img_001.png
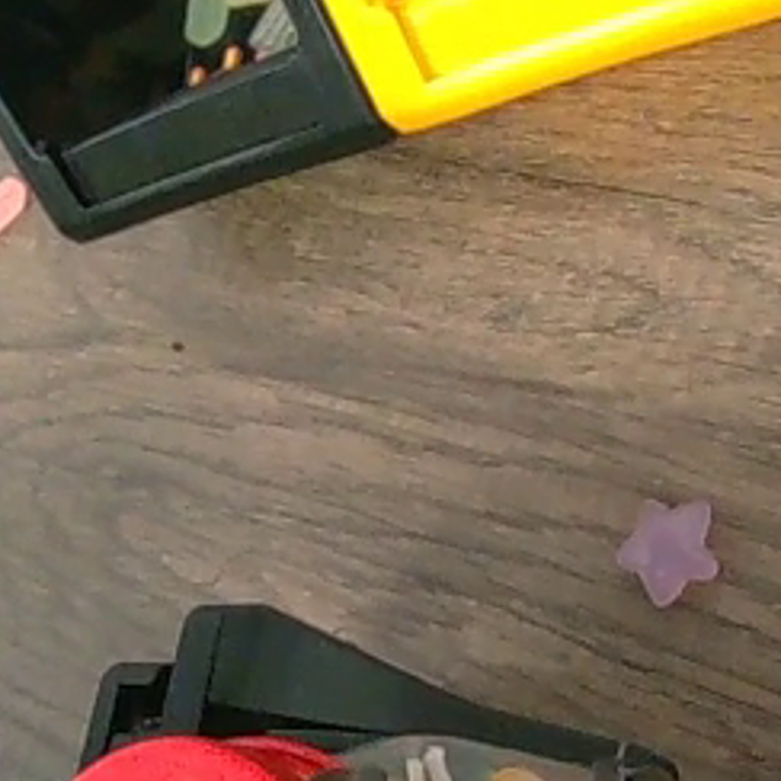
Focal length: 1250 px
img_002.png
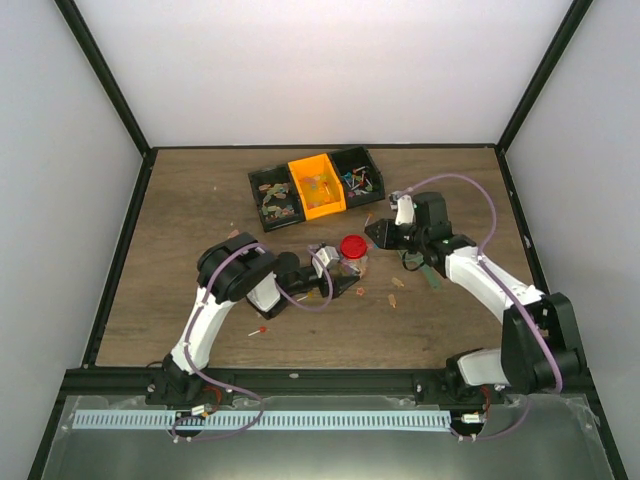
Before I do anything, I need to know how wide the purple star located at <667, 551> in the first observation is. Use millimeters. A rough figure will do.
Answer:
Approximately 19 mm
